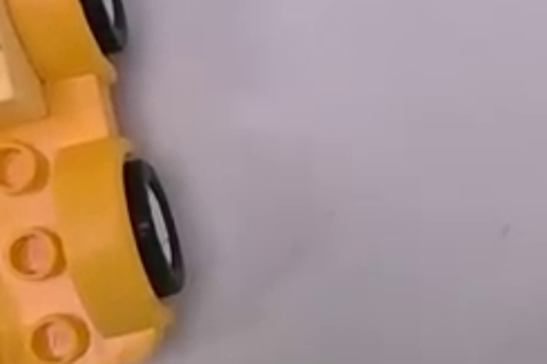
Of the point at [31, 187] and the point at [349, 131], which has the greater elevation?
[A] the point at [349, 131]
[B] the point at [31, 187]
B
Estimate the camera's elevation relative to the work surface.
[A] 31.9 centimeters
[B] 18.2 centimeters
B
